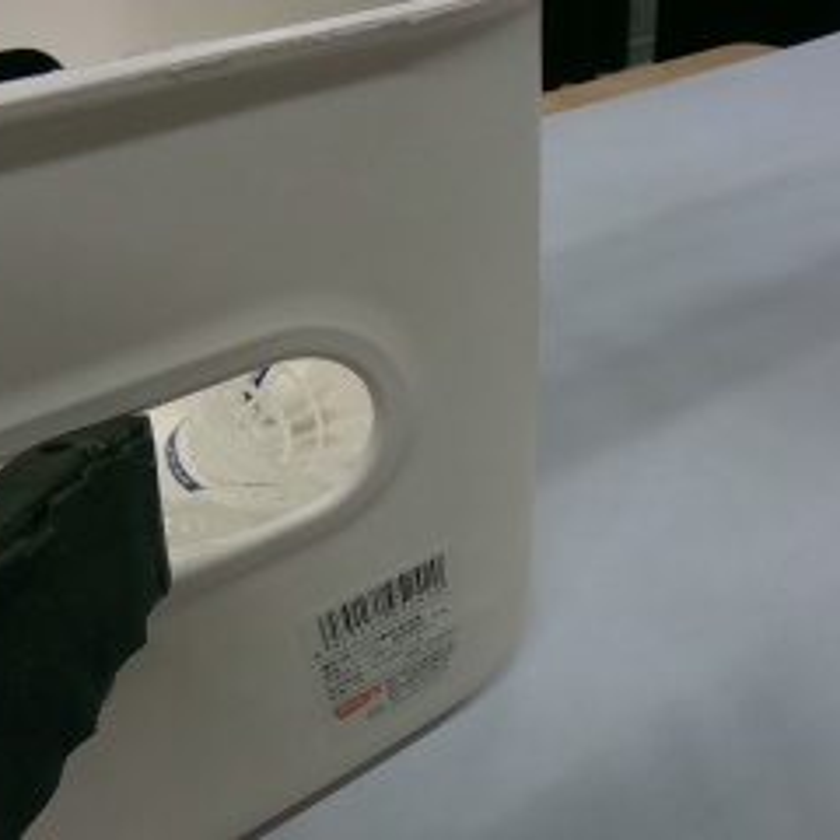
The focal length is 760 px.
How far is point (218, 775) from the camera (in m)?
0.14
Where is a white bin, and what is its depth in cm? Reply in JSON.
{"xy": [29, 253], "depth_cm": 8.0}
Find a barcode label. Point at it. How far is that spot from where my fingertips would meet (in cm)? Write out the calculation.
Where the fingertips would meet: at (530, 470), depth ≈ 11.4 cm
Barcode label: at (379, 638), depth ≈ 14.6 cm
Forward = object depth − fingertip depth = 14.6 − 11.4 = 3.2 cm
Right of the fingertips ≈ -2.6 cm
Down from the fingertips ≈ 3.5 cm
Total distance = √(forward² + right² + down²) = √(3.2² + (-2.6)² + 3.5²) = 5.4 cm
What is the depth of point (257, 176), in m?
0.09
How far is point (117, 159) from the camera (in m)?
0.08
